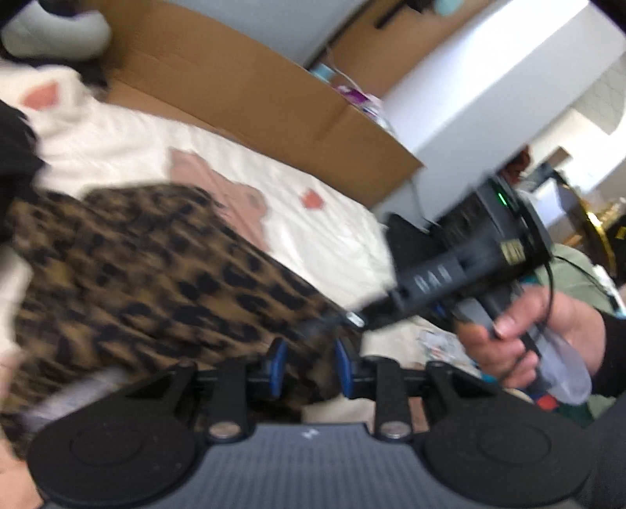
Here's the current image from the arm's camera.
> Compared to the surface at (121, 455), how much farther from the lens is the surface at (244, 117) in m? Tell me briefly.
by 0.505 m
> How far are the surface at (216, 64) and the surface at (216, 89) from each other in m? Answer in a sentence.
It comes to 0.058 m.
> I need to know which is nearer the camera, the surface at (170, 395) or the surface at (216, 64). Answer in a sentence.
The surface at (170, 395) is closer.
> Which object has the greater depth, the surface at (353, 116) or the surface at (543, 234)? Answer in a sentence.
The surface at (353, 116) sits farther back.
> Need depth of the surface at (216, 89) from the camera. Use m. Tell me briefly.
Approximately 0.495 m.
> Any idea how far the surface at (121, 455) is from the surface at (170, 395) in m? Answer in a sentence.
They're about 0.028 m apart.
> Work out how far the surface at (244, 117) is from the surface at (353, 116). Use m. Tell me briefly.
Around 0.227 m.
